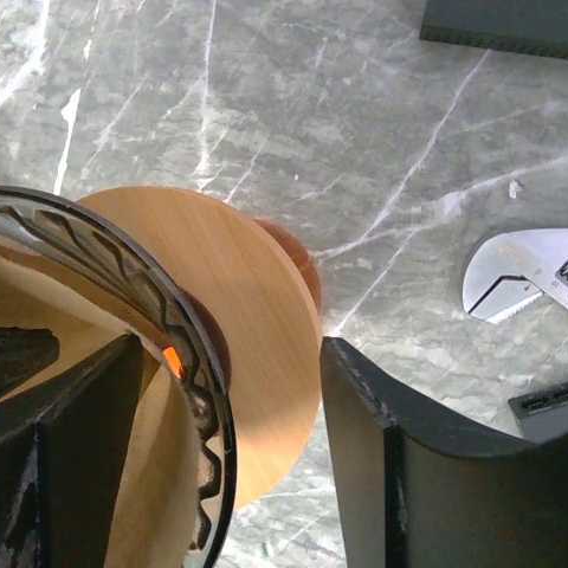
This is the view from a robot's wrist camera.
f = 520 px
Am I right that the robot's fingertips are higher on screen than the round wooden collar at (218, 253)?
No.
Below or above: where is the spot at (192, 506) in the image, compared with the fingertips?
Below.
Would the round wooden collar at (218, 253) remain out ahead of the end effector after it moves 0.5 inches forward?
Yes.
